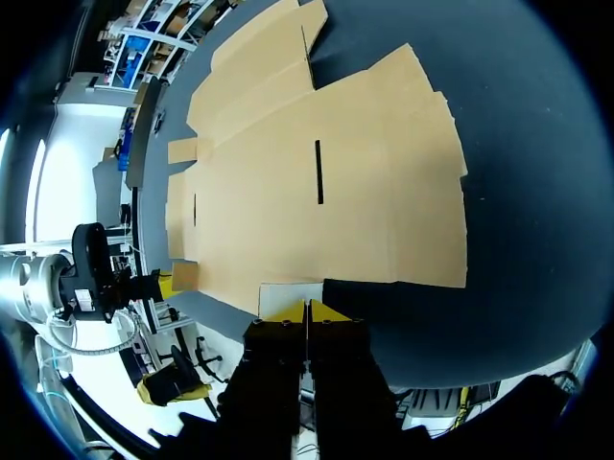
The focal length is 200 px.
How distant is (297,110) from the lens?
141 mm

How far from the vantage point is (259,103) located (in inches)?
6.53

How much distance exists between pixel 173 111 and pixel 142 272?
1.057m

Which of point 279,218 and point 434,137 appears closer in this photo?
point 434,137

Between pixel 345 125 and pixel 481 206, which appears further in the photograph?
pixel 345 125

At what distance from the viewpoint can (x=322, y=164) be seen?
13.1 cm

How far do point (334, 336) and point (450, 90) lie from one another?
0.485 feet

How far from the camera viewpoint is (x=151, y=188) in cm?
43.3

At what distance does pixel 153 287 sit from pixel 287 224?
185 mm

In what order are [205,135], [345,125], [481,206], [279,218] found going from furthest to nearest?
[205,135], [279,218], [345,125], [481,206]

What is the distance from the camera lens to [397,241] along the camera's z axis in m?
0.105

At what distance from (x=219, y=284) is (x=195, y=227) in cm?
8.8

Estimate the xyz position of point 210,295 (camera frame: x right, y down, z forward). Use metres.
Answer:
(-0.126, 0.083, 0.226)

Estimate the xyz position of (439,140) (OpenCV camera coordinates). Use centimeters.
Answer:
(7.1, -4.9, 8.6)

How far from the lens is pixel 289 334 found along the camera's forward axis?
7.2cm

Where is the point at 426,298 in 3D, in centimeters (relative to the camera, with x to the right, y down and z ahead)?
(6.6, 3.8, 9.6)

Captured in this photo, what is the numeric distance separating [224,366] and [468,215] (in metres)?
2.577

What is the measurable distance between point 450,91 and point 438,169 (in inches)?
2.16

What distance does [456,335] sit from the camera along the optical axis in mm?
84

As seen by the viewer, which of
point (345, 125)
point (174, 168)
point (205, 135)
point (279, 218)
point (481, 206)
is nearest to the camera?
point (481, 206)

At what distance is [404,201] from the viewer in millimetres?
102

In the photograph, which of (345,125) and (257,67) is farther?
(257,67)

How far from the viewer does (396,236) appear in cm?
10.5
